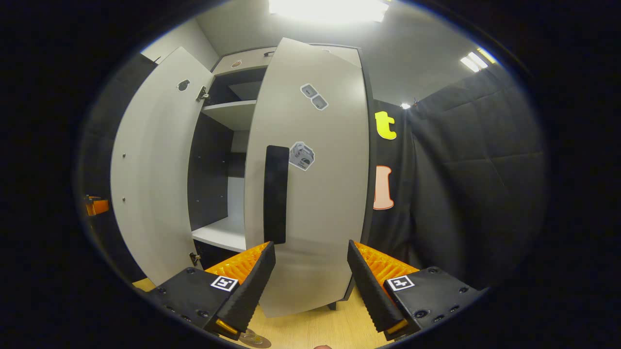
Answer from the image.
Operator: Is it more than 700mm from the camera to the hinge near (201, 93)? Return a boolean.
Robot: False
Operator: Give me the range from the camera to the black handle near (275, 194). Use mm. Leave out the unit.
Robot: 297
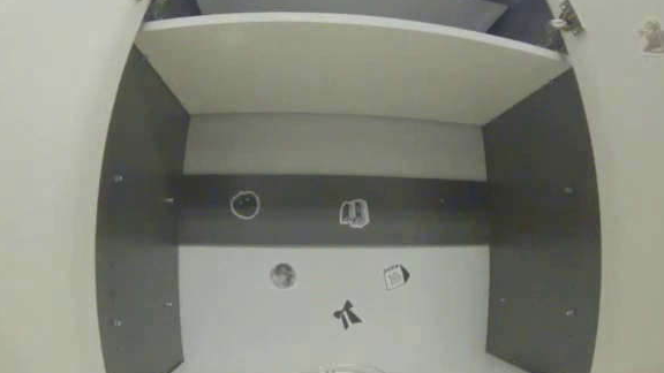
Operator: Is it more than 1300mm from the camera to the spot at pixel (446, 157)? Return a boolean.
Robot: False
Operator: Give me the range from the camera to the spot at pixel (551, 96). Use mm. Leave out the unit.
Robot: 423
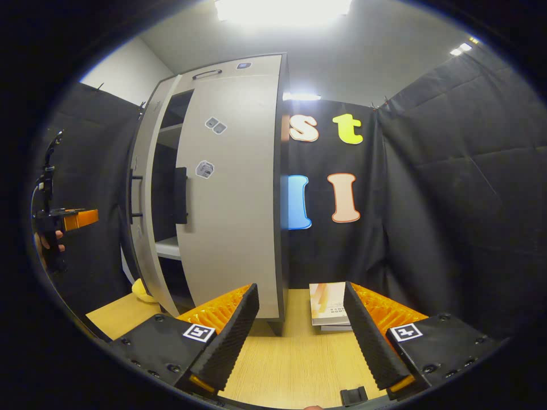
Operator: Is it more than 400mm from the camera to the shelf near (168, 247)? Return a boolean.
Robot: True
Operator: Give me the range from the camera to the spot at pixel (227, 263). Use mm. Leave out the unit.
Robot: 446
